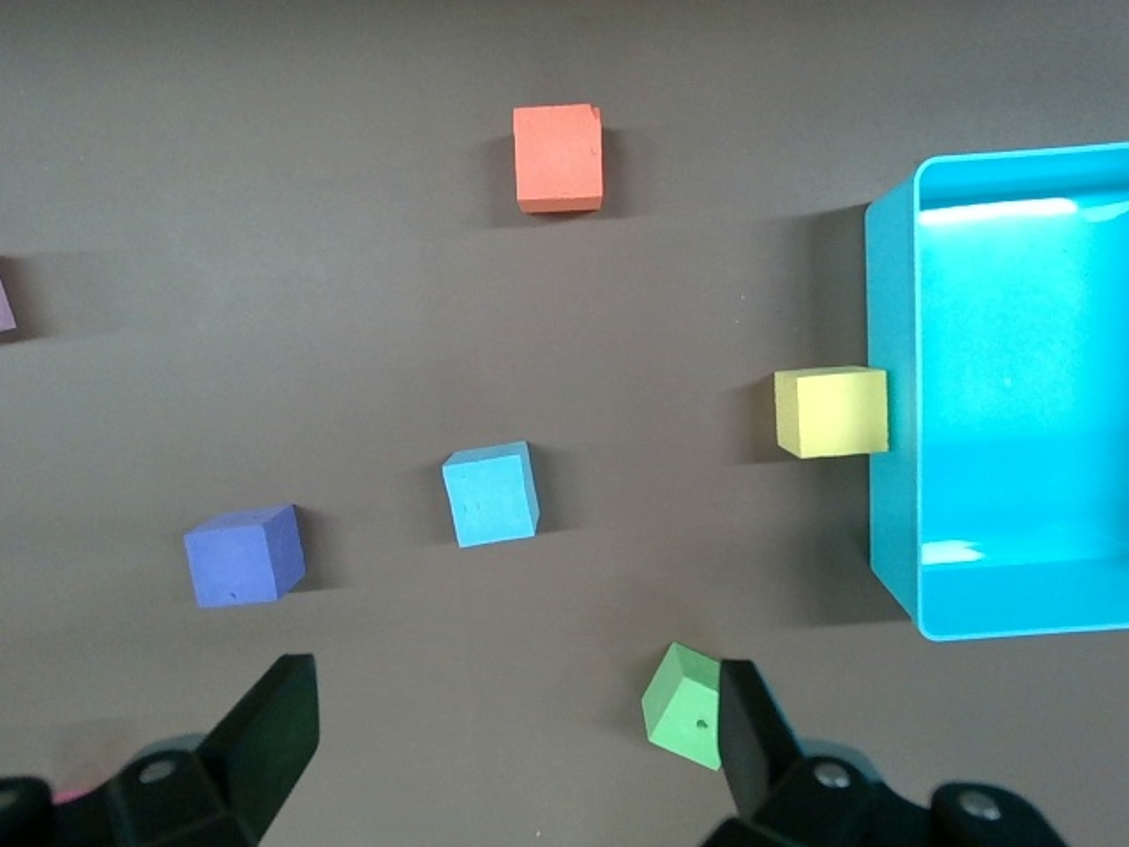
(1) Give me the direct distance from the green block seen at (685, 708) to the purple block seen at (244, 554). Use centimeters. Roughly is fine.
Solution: about 35 centimeters
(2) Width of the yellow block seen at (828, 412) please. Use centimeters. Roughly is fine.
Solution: about 8 centimeters
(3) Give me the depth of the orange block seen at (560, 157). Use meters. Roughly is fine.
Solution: about 0.46 meters
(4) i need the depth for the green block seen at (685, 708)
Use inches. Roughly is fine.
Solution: about 21 inches
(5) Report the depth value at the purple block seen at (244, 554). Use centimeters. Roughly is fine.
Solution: about 51 centimeters
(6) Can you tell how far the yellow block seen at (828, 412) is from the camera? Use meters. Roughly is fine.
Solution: about 0.48 meters
